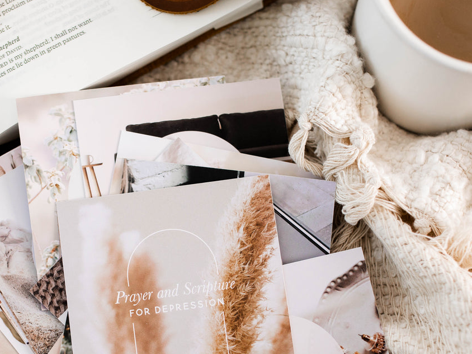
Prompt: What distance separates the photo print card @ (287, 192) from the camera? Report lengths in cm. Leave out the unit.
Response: 30.0

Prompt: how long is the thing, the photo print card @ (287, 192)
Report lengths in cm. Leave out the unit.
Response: 13.8

